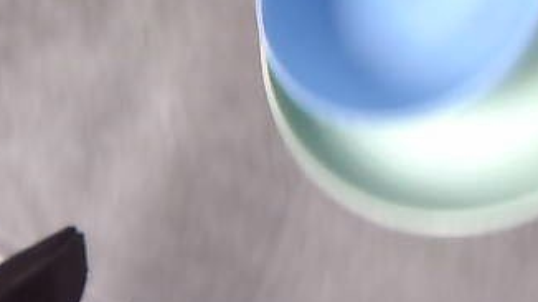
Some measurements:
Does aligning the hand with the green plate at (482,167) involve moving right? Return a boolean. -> true
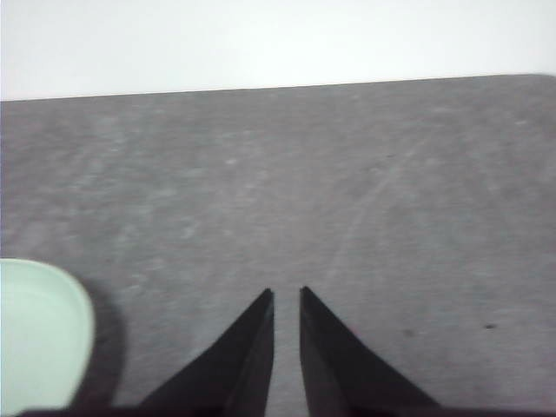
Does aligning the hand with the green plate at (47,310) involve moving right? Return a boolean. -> false
